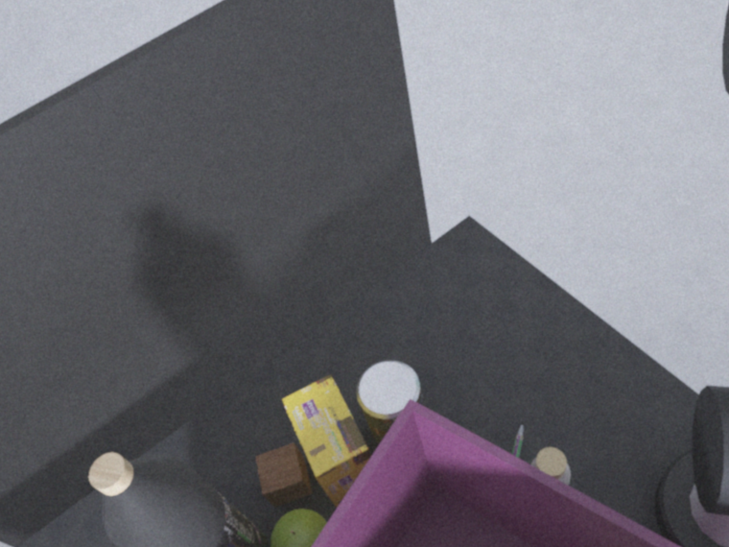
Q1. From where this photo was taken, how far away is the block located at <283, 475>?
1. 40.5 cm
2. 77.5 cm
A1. 2

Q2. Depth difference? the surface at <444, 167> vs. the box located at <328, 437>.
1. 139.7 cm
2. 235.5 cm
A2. 1

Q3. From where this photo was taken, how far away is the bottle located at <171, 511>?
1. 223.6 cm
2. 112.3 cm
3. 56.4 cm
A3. 3

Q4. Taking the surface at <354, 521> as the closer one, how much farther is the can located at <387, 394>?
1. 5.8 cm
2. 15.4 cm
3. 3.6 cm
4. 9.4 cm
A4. 2

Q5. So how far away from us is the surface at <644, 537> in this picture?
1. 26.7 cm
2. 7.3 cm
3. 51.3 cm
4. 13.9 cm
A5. 3

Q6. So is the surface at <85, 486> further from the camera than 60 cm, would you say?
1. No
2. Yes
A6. 2

